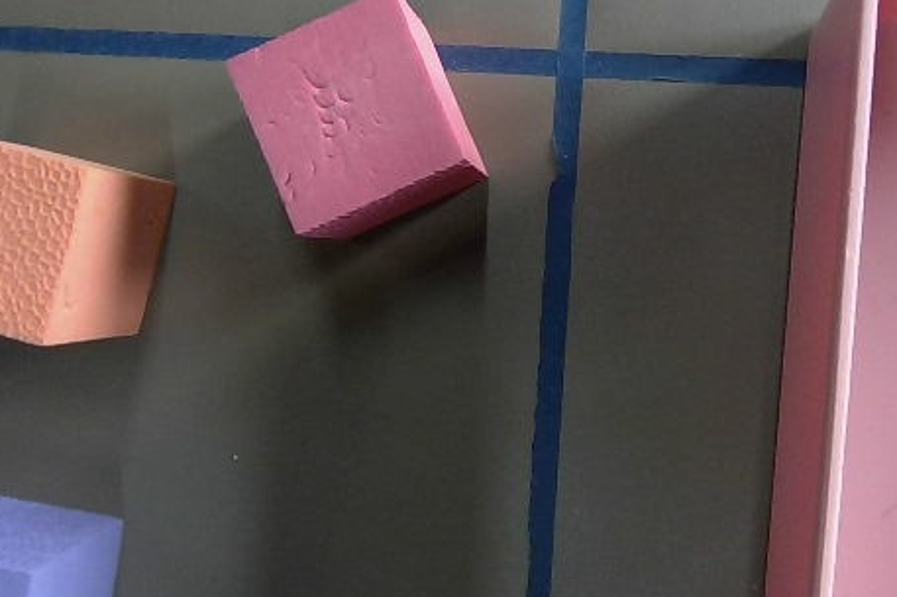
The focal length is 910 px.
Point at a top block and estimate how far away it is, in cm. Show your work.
Position in the image: (32, 244)
Endpoints: (3, 333), (48, 152)
Apparent size = sqrt((48 - 3)^2 + (333 - 152)^2) = 187 px
Actual size: about 6.0 cm
Depth = focal length * actual size / apparent size = 910 * 6.0 / 187 = 29.2 cm
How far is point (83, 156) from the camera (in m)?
0.35
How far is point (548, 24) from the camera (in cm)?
34.4
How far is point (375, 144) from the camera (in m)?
0.29
